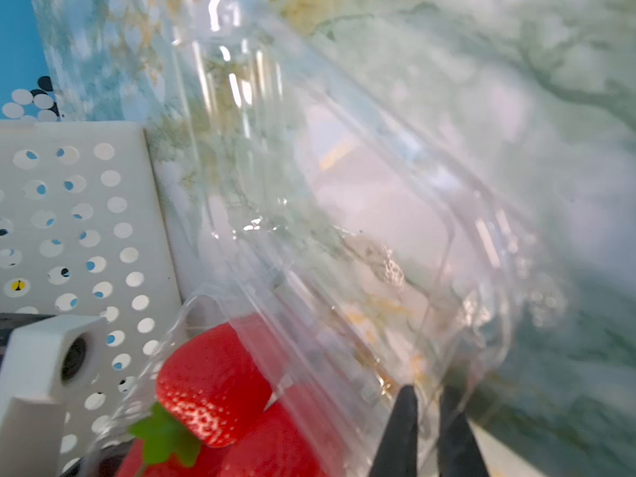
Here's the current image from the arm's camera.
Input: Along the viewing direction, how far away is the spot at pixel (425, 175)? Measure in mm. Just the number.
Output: 82
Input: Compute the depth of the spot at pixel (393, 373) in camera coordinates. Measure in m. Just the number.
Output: 0.114
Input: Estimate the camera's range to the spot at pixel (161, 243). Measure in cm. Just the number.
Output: 26.3
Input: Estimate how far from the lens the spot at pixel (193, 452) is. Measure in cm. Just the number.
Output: 12.6
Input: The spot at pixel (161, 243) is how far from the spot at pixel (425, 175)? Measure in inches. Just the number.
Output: 8.5
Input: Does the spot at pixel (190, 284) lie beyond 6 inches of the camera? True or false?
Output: true
